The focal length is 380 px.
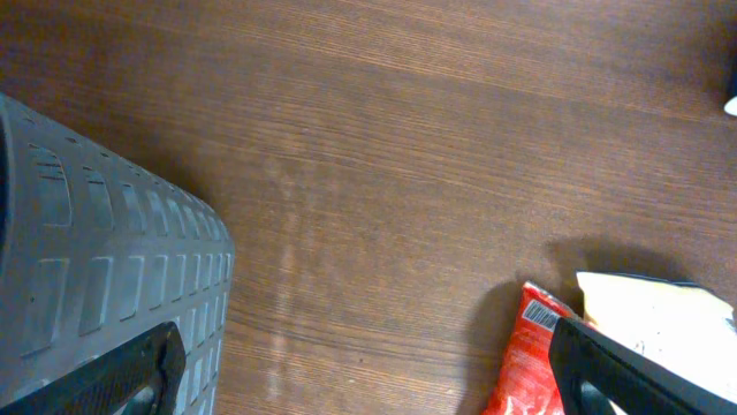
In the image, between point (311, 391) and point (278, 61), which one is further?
point (278, 61)

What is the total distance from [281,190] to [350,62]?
14.3 cm

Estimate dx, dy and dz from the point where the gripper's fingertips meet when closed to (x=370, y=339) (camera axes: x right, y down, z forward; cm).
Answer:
(0.1, 8.6, 24.6)

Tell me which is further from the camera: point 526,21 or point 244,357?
point 526,21

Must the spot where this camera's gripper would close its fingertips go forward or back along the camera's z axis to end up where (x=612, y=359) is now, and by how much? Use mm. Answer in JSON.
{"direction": "back", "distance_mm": 22}

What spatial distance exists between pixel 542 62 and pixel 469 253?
0.656ft

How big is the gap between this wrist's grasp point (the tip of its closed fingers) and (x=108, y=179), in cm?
13.2

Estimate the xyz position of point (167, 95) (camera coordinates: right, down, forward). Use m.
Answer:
(-0.201, -0.112, 0.367)

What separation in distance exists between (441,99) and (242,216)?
0.22m

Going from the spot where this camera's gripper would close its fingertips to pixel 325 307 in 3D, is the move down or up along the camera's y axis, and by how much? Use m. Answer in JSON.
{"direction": "down", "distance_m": 0.057}

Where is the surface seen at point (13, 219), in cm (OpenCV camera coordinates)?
(-9.9, 0.3, 10.2)

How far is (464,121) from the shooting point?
35.9cm

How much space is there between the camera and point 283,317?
344mm

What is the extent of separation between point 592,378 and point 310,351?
298mm

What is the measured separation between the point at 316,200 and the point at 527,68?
9.55 inches

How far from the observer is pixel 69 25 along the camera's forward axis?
376mm

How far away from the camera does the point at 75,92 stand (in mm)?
369

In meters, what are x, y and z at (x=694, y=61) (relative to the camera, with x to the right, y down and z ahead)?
(0.316, -0.143, 0.360)

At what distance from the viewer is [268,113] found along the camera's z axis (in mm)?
364

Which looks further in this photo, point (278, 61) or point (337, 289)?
point (278, 61)

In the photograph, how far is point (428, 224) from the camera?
35.0cm

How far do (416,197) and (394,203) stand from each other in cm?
2.1

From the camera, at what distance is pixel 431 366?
0.34 meters

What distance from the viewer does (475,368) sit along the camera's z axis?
336mm

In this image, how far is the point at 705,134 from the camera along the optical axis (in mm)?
353
